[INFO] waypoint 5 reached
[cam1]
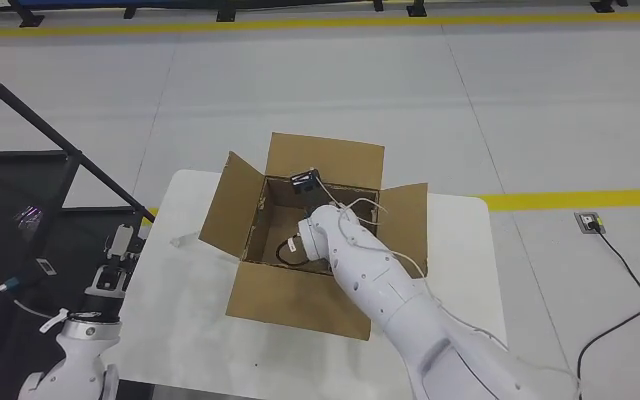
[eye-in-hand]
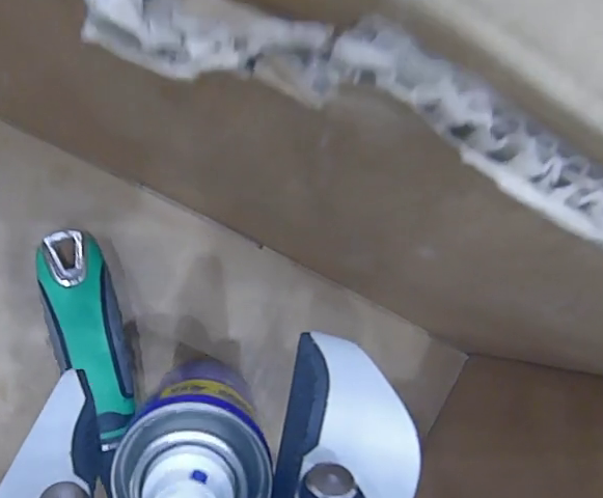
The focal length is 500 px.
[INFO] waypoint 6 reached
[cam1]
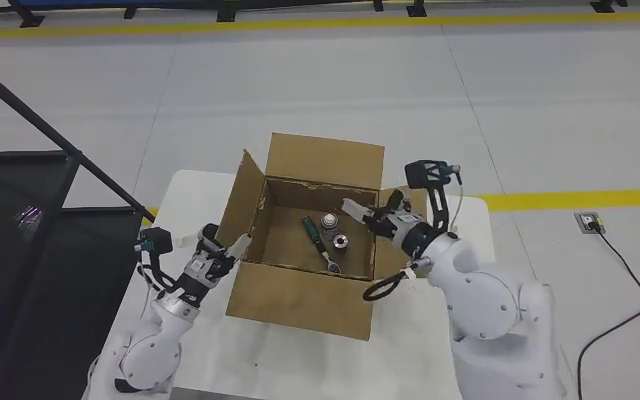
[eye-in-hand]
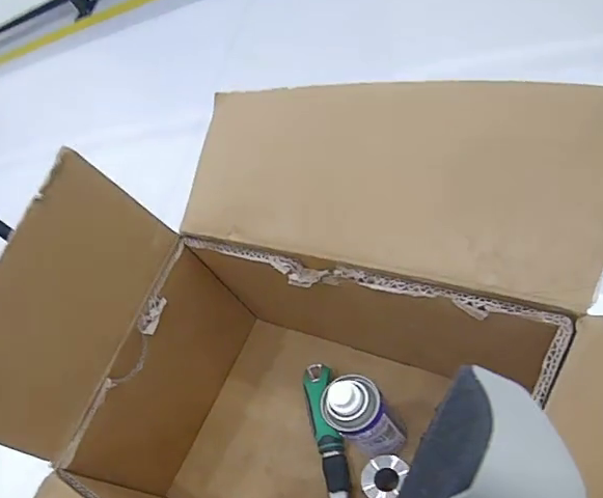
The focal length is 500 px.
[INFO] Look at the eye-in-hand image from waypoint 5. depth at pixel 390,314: 25.0 centimeters
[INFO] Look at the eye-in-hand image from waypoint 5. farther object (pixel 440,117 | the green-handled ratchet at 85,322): the green-handled ratchet at 85,322
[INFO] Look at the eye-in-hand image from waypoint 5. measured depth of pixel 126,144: 17.0 centimeters
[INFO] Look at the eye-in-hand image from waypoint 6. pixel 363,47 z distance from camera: 170.8 centimeters
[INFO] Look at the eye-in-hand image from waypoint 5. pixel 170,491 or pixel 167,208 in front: pixel 170,491
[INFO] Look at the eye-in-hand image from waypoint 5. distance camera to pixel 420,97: 8.3 centimeters
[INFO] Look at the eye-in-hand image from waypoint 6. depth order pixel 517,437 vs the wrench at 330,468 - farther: the wrench at 330,468
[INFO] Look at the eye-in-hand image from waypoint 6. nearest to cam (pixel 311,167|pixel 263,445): pixel 311,167
